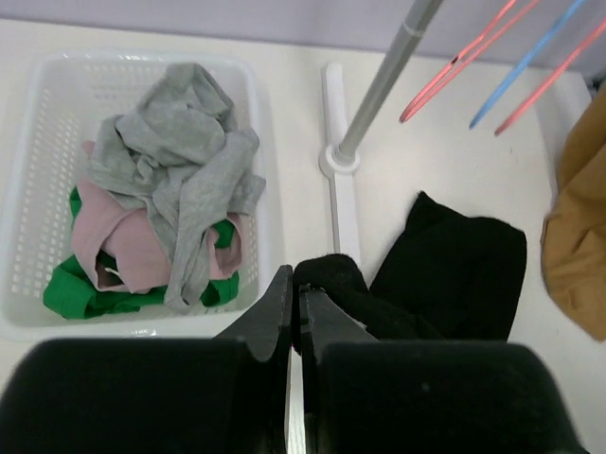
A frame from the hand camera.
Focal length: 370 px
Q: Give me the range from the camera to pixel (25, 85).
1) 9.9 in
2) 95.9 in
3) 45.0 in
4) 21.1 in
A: 4) 21.1 in
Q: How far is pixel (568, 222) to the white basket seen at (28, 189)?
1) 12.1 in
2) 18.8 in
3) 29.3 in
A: 3) 29.3 in
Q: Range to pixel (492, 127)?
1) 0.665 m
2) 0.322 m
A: 1) 0.665 m
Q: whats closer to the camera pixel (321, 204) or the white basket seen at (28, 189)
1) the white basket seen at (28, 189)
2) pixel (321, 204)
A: 1) the white basket seen at (28, 189)
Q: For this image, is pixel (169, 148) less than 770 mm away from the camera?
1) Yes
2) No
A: 1) Yes
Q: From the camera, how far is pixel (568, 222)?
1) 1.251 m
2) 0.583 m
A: 2) 0.583 m
